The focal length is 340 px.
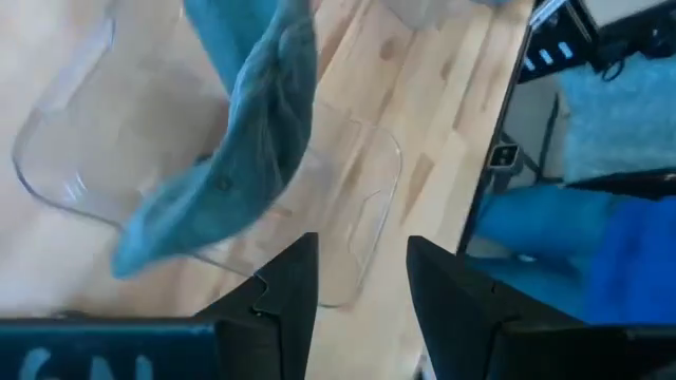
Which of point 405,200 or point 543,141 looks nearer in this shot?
point 405,200

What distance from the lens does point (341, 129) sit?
1.404 feet

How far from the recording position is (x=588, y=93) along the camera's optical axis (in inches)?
97.07

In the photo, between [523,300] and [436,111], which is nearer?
[523,300]

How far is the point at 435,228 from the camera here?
1.684 feet

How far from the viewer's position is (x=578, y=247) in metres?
0.819

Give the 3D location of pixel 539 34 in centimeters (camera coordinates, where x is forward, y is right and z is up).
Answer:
(78.5, 46.1, 36.8)

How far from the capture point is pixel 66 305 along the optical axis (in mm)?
277

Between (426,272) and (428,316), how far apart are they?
0.011 m

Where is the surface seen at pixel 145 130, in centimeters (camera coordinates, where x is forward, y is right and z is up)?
(31.2, -17.9, 5.7)

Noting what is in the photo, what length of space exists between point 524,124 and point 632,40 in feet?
5.285

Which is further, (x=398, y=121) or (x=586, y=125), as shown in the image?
(x=586, y=125)

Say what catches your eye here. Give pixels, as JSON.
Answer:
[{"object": "green cap", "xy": [243, 158]}]

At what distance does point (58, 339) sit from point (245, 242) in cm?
33.4

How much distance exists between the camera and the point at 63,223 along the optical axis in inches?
10.97

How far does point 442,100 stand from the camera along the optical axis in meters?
0.529

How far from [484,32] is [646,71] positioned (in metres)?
2.426

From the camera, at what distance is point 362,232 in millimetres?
442
